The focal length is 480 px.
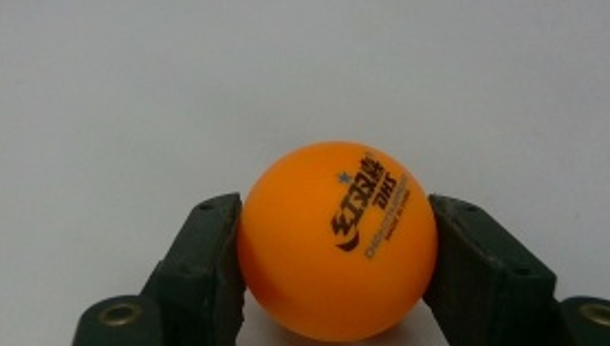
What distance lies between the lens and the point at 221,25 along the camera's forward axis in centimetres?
16.8

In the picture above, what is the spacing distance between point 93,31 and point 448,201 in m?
0.135

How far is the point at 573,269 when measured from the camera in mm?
124

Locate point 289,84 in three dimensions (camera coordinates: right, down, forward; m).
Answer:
(-0.005, -0.028, 0.155)

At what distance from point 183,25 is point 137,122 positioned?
0.042 m

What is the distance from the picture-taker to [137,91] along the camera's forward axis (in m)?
0.153

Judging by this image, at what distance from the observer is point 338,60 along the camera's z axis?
0.525ft

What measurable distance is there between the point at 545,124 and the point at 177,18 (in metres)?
0.126

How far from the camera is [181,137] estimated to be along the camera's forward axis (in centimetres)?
14.4

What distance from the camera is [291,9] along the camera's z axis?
0.564 ft

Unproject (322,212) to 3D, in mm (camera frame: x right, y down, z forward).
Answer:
(3, 6, 76)

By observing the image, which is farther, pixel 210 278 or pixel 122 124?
pixel 122 124

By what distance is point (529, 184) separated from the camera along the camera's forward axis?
137 mm

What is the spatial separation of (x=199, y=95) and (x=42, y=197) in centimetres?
5.5

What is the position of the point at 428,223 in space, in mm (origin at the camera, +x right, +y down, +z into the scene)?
(22, 9, 84)

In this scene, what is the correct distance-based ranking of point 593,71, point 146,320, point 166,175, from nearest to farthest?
1. point 146,320
2. point 166,175
3. point 593,71

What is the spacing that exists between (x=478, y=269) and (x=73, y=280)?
0.100 meters

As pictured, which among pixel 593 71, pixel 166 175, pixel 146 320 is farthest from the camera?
pixel 593 71

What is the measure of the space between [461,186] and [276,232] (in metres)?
0.076

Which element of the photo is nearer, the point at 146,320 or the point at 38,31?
the point at 146,320

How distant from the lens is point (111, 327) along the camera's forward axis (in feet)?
0.206

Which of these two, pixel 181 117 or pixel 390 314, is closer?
pixel 390 314

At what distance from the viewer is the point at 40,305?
11.8 cm
